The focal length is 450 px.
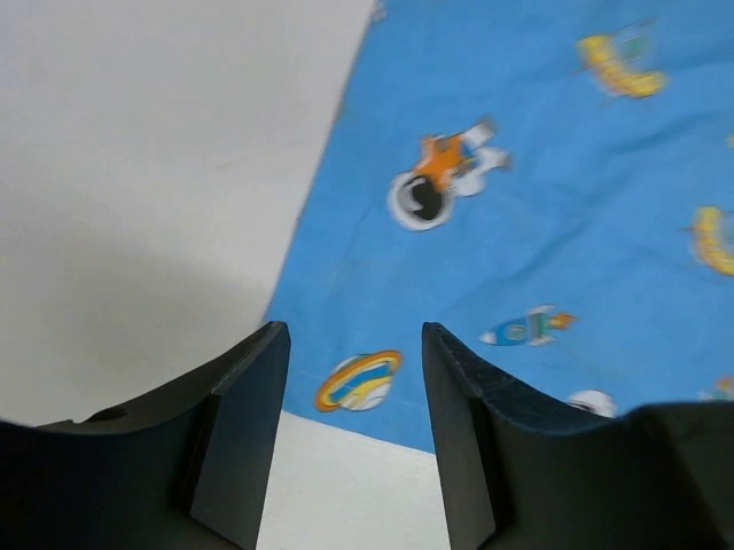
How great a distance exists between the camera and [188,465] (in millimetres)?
68

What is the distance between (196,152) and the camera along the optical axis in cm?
23.4

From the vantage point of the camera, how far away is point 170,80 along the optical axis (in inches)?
8.89

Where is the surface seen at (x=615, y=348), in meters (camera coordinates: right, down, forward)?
(0.154, 0.042, 0.280)

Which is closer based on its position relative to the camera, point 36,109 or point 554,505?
point 554,505

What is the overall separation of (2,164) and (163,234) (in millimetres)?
84

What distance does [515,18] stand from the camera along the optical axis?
0.770 ft

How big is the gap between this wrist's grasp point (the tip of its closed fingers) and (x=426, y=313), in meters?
0.12

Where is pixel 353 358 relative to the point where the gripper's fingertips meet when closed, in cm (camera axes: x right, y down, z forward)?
(-0.4, 2.9, 11.6)

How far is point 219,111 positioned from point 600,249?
228mm

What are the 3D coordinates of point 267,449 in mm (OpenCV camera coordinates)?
(-27, 45, 119)

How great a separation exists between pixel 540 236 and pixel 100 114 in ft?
0.81

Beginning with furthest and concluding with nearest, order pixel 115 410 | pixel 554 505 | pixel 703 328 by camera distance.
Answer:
pixel 703 328 > pixel 115 410 > pixel 554 505

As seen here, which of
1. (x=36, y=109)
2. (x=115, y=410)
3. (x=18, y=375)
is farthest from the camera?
(x=18, y=375)

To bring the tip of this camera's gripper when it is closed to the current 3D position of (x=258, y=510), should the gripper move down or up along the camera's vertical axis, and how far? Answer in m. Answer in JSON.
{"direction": "down", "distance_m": 0.040}

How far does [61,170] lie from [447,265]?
21.2 centimetres

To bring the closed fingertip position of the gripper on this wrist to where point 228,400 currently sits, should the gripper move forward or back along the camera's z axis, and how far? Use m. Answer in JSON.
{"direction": "back", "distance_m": 0.063}

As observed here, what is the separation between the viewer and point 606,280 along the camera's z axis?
0.885 feet

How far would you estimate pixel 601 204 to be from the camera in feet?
0.85

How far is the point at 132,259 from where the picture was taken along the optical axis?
242 millimetres

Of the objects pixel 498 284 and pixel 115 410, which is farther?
pixel 498 284

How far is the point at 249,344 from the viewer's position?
0.389 ft

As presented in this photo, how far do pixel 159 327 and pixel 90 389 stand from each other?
2.18 inches

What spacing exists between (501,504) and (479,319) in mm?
208

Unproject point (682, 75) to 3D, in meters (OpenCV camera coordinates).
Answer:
(0.175, -0.116, 0.249)

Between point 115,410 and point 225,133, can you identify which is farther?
point 225,133

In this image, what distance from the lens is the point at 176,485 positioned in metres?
0.06
